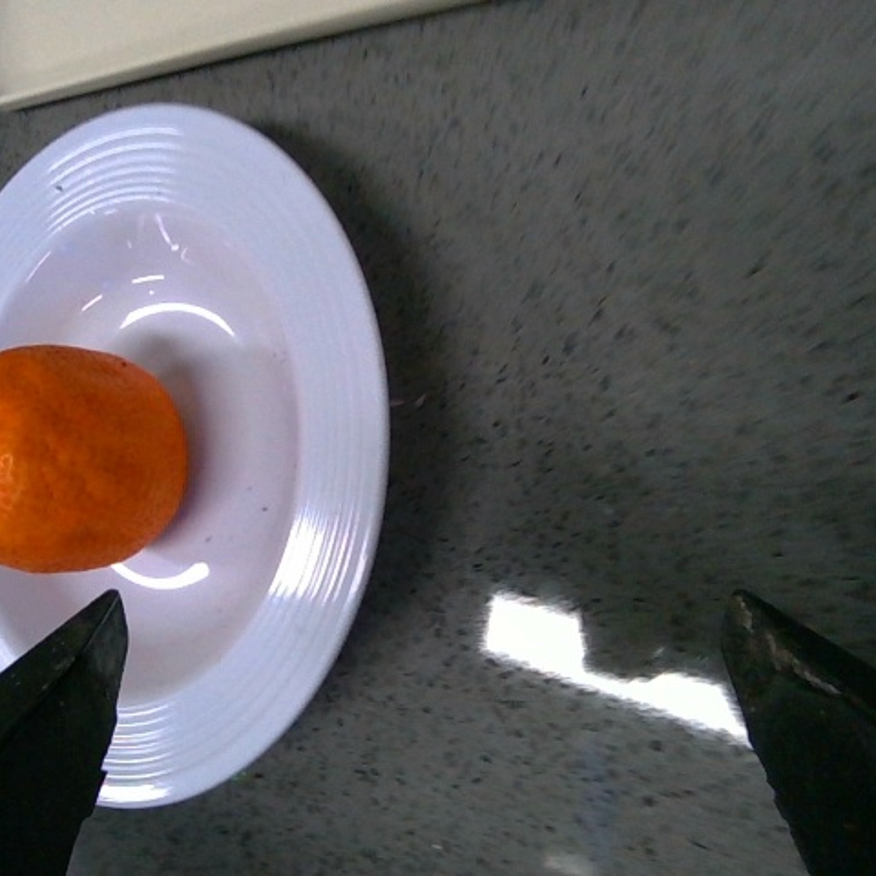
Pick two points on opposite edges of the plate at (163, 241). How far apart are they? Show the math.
Physical span ~ 21.3 cm
Edge pixels: (146, 106), (146, 805)
Span in the image = 805 - 106 = 699 px
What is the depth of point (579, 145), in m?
0.186
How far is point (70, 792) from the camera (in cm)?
8.5
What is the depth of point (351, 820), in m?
0.219
